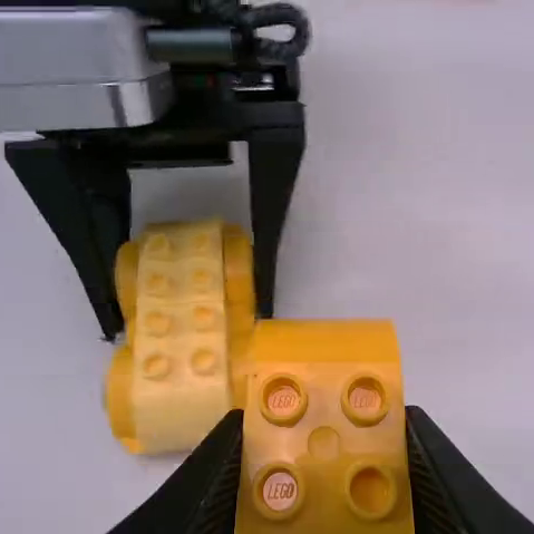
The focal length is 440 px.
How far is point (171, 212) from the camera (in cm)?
23.3
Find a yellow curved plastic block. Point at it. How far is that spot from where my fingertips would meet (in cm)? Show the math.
Where the fingertips would meet: at (330, 433), depth ≈ 9.5 cm
Yellow curved plastic block: at (323, 457), depth ≈ 8.3 cm
Ahead = object depth - fingertip depth = 8.3 - 9.5 = -1.2 cm
Right of the fingertips ≈ -0.1 cm
Down from the fingertips ≈ 0.0 cm
Total distance = √(ahead² + right² + down²) = √((-1.2)² + (-0.1)² + 0.0²) = 1.2 cm
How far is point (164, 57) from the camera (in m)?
0.109
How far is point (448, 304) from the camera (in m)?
0.224
